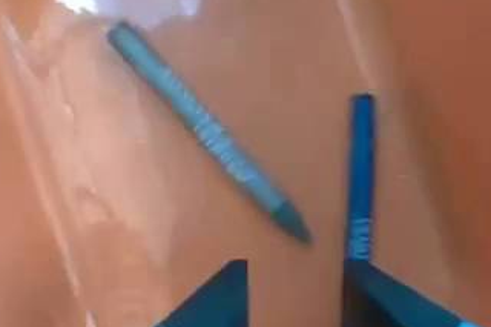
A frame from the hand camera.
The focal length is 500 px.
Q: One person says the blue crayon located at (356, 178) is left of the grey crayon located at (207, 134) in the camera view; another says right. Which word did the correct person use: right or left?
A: Right.
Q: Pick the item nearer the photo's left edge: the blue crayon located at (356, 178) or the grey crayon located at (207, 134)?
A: The grey crayon.
